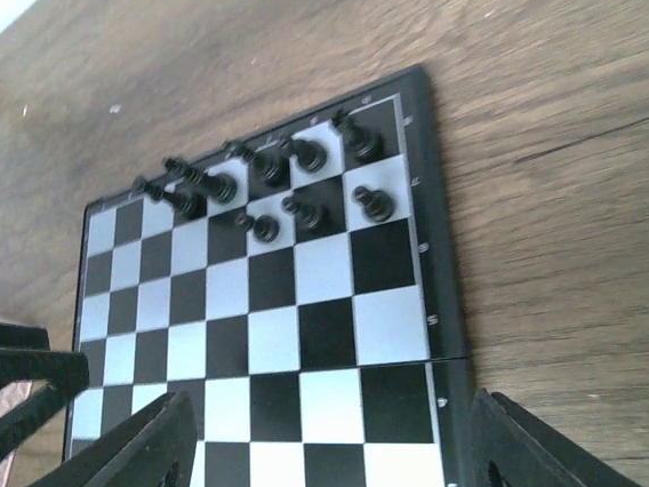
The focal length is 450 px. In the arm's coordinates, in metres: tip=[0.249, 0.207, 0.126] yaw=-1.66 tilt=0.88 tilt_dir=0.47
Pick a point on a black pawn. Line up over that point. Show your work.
Black pawn: at (378, 207)
Spot straight below the gripper: (464, 404)
Error right in the image ≈ -0.029 m
Error up in the image ≈ 0.085 m
Image right, in the arm's axes = (cos(yaw), sin(yaw)) = (cos(-1.66), sin(-1.66)) = (-0.089, -0.996)
Image up, in the arm's axes = (-sin(yaw), cos(yaw)) = (0.996, -0.089)
Move = error right × image right + error up × image up = -0.029 × (-0.089, -0.996) + 0.085 × (0.996, -0.089) = (0.087, 0.021) m
Goal = tip + move = (0.249, 0.207) + (0.087, 0.021) = (0.336, 0.228) m
Distance to move = √(0.087² + 0.021²) = 0.089 m
Lined up to begin with (within 0.02 m)? 0.089 ≥ 0.02, so no
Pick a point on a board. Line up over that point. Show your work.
Board: at (312, 344)
Spot straight below the gripper: (464, 404)
Error right in the image ≈ -0.071 m
Error up in the image ≈ 0.026 m
Image right, in the arm's axes = (cos(yaw), sin(yaw)) = (cos(-1.66), sin(-1.66)) = (-0.089, -0.996)
Image up, in the arm's axes = (-sin(yaw), cos(yaw)) = (0.996, -0.089)
Move = error right × image right + error up × image up = -0.071 × (-0.089, -0.996) + 0.026 × (0.996, -0.089) = (0.032, 0.068) m
Goal = tip + move = (0.249, 0.207) + (0.032, 0.068) = (0.281, 0.275) m
Distance to move = √(0.032² + 0.068²) = 0.075 m
Lined up to begin with (within 0.02 m)? 0.075 ≥ 0.02, so no
